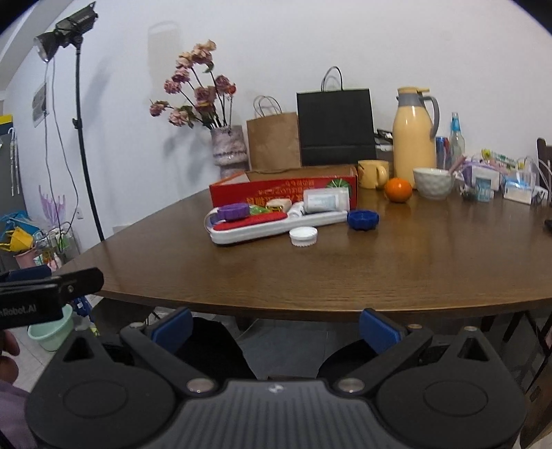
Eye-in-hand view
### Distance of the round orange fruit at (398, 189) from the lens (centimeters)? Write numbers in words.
Fifty-two centimetres

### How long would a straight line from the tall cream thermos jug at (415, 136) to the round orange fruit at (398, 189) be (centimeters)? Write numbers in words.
Twenty-four centimetres

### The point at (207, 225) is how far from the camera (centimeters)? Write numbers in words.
Forty-six centimetres

